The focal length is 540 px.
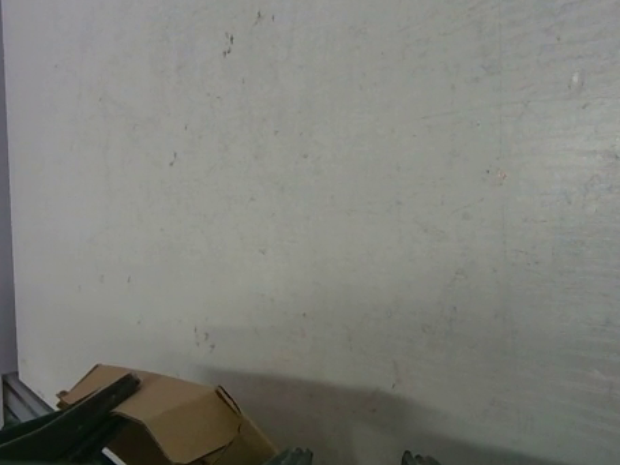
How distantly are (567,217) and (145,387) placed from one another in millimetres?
145

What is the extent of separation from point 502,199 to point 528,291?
26 mm

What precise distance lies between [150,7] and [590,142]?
255 millimetres

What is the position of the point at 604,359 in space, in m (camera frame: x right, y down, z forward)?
(0.072, 0.031, 0.124)

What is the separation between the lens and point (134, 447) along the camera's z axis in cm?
17.3

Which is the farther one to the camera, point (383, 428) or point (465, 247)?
point (383, 428)

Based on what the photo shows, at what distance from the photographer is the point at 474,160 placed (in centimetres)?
14.9

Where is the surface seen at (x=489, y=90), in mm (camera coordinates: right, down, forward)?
(49, -39, 144)

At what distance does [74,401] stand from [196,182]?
0.122 m

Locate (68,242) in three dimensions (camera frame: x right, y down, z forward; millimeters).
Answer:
(-195, 8, 451)

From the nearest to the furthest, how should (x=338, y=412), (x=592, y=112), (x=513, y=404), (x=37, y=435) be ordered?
1. (x=592, y=112)
2. (x=513, y=404)
3. (x=37, y=435)
4. (x=338, y=412)

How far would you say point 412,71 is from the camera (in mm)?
165

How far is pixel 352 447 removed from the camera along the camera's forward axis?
199 millimetres

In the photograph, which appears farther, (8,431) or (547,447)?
(8,431)

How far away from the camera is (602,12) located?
12.0 cm

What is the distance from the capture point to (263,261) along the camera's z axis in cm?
23.6

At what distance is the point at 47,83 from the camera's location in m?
0.460

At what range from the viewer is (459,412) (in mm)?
159

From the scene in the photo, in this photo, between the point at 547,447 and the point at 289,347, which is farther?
the point at 289,347

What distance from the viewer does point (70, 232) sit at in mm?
446

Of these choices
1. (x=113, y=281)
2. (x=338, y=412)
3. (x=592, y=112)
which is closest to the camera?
(x=592, y=112)

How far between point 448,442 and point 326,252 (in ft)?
0.263

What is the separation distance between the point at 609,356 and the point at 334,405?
11.1cm
